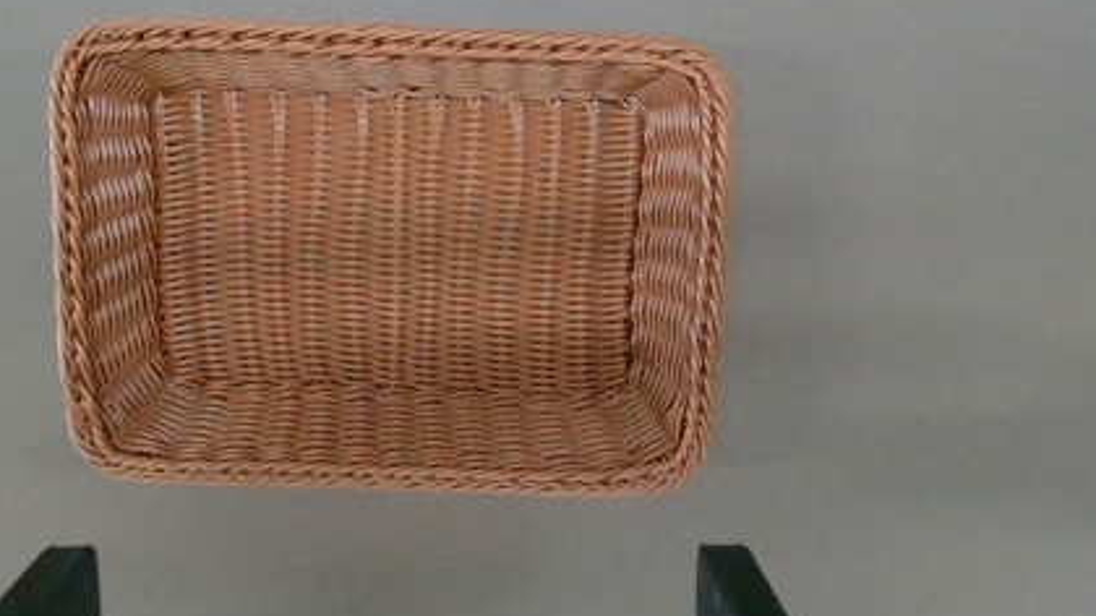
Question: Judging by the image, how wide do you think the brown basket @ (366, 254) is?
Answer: 24.0cm

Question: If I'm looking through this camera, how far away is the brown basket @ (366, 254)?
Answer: 57.6cm

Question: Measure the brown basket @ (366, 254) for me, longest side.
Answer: 33.9cm

